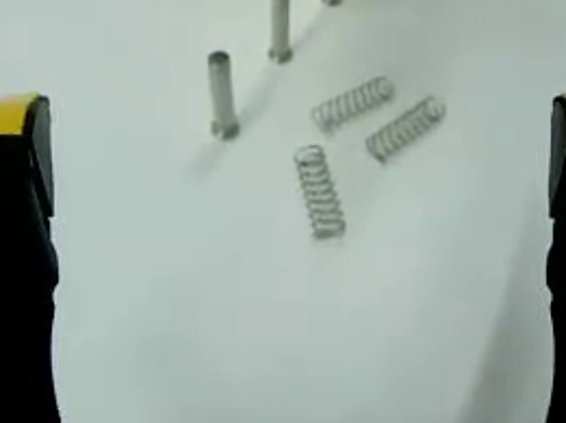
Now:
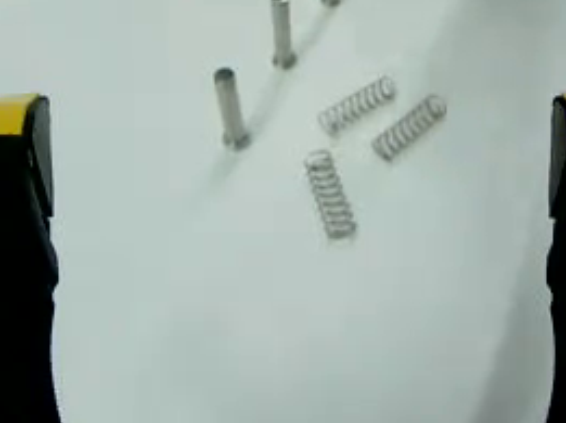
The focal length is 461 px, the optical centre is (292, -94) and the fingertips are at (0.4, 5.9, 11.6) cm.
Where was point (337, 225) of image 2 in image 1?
[326, 223]
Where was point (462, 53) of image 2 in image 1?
[462, 58]
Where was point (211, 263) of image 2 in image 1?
[192, 254]
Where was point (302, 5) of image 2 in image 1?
[301, 2]
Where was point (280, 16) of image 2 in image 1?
[280, 8]
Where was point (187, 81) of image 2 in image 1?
[180, 68]
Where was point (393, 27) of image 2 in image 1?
[392, 28]
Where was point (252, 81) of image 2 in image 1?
[246, 73]
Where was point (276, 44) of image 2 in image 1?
[273, 37]
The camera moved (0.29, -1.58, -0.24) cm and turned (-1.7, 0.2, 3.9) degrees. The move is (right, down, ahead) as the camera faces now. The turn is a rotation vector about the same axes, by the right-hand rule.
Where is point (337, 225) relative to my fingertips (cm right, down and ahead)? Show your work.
Match in image 1: (326, 223)
Lens distortion: too large to triangulate
Depth by eye: about 19.4 cm
Right of the camera: about 2.3 cm
Down from the camera: about 16.4 cm
From the fingertips = (right, down, depth) - fingertips = (2.3, 16.4, 19.4) - (0.4, 5.9, 11.6) = (1.9, 10.5, 7.8) cm
If I closed now, would that point be between the fingertips? no
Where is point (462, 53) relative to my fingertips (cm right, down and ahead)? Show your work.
Match in image 1: (462, 58)
Lens distortion: large, but it mostly cancels out here
Corrected for the turn = (462, 58) rotated by (1.7, -0.2, -3.9) degrees = (468, 31)
Shift in y = 31 - 53 = -22 px
Pixels from centre = 31 - (-94) = 125 px
Depth = (focal length * move down - pixels from centre * move ahead) / shift = (461 * (-1.58) - 125 * (-0.24)) / (-22) = (-728.38 - (-30)) / (-22) = -698.38 / (-22) = 31.7 cm
Right of the camera: about 12.9 cm
Down from the camera: about 11.0 cm
From the fingertips = (right, down, depth) - fingertips = (12.9, 11.0, 31.7) - (0.4, 5.9, 11.6) = (12.5, 5.1, 20.1) cm
If I closed now, would that point be between the fingertips? no
